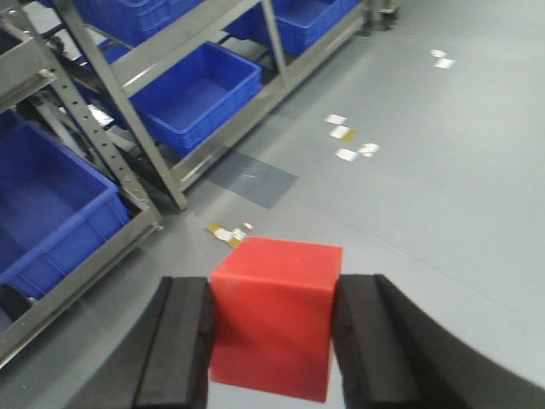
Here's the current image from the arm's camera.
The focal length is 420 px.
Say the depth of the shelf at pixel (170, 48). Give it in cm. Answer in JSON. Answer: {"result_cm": 114.7}
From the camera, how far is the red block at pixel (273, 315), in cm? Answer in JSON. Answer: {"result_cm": 10.8}
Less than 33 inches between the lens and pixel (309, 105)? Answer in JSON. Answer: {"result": false}
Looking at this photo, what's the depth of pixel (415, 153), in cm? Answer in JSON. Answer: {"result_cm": 143.8}
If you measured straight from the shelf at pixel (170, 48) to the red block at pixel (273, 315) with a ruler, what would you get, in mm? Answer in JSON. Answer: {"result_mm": 1153}
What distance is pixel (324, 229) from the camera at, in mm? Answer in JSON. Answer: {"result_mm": 1398}
